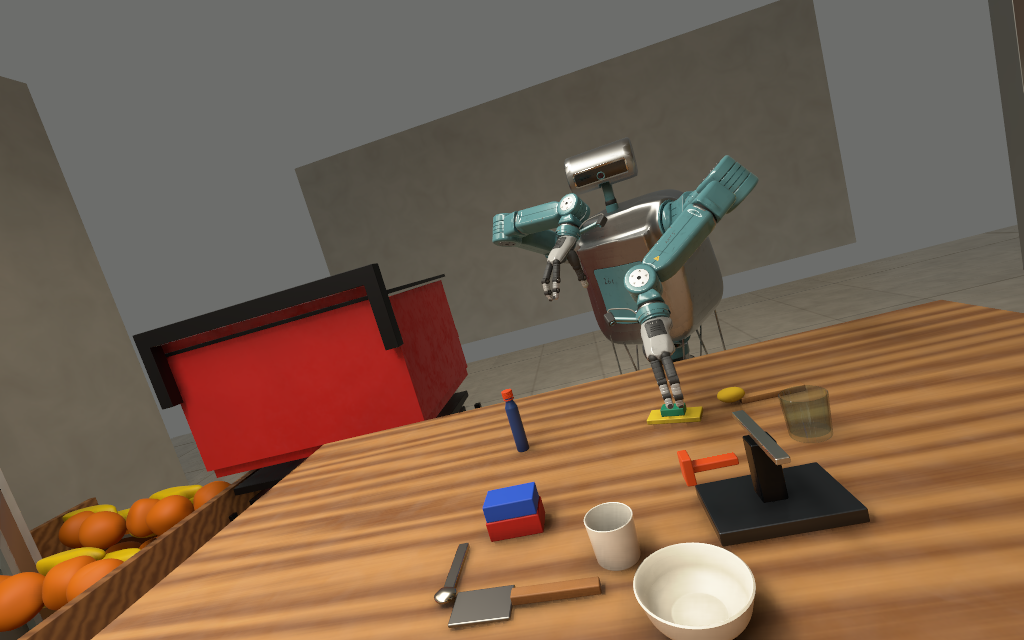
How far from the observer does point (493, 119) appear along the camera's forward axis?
675.1 cm

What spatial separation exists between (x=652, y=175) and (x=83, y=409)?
660.3cm

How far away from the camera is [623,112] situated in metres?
6.523

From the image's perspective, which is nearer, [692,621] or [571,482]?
[692,621]

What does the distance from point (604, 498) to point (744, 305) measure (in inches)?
182.41

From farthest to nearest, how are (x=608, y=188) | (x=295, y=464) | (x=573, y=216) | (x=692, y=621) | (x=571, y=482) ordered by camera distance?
(x=295, y=464) > (x=608, y=188) > (x=573, y=216) > (x=571, y=482) > (x=692, y=621)

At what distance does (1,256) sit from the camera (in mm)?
3036

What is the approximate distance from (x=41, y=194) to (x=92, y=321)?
0.964 meters

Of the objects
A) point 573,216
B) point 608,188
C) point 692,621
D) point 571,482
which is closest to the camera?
point 692,621

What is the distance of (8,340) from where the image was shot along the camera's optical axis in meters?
2.957

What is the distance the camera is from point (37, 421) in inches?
117.96

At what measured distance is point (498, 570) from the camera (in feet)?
2.009

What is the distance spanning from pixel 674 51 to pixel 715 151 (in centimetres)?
145.3

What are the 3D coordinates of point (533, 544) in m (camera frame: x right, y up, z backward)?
(0.030, -0.312, -0.645)

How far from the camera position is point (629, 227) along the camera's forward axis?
1.375m

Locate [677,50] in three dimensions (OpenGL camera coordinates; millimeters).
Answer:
(2246, 3657, -6307)

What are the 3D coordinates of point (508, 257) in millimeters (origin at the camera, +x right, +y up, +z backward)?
(-53, 951, -7069)

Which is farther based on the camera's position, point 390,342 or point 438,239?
point 438,239

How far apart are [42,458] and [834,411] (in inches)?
166.53

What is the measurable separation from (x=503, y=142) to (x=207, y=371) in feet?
19.216

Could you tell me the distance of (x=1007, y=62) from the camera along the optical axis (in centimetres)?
128.7

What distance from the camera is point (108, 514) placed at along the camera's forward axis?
205.5 cm

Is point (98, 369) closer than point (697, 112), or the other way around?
point (98, 369)
